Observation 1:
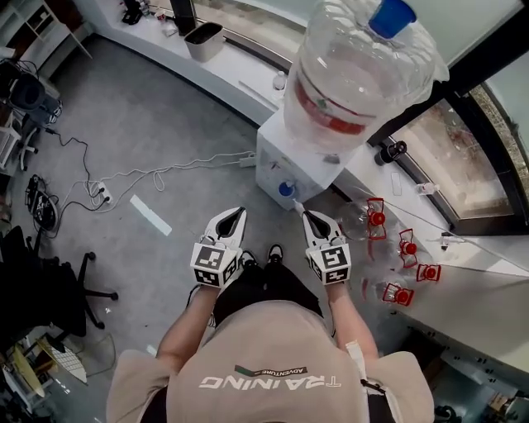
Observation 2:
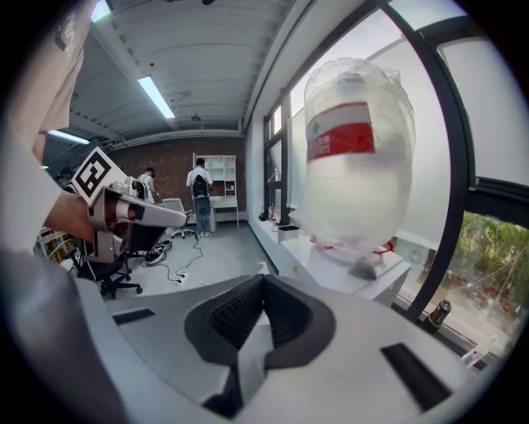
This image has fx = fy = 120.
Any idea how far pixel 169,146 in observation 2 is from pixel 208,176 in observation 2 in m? My estimate is 1.82 m.
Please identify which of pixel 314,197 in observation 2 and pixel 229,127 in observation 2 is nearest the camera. Pixel 314,197 in observation 2 sits closer.
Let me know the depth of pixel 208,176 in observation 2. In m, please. 2.36 m, roughly.
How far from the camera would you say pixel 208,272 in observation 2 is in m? It's about 1.42 m away.
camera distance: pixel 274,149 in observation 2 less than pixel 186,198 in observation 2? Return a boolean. True
